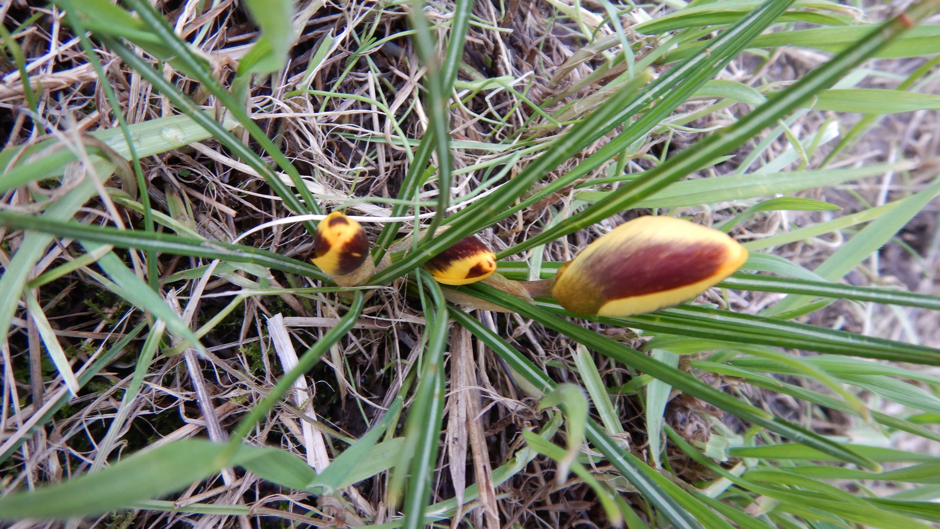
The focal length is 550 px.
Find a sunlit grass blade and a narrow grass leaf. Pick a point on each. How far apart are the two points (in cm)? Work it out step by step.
Sunlit grass blade: at (667, 374), depth ≈ 8.4 cm
Narrow grass leaf: at (730, 133), depth ≈ 6.7 cm
Difference in the image plane ≈ 3.3 cm
Depth difference = 8.4 - 6.7 = 1.7 cm
Total distance = √(difference in the image plane² + depth difference²) = √(3.3² + 1.7²) = 3.7 cm
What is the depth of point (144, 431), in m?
0.108
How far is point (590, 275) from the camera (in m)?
0.079
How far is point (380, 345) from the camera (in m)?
0.119
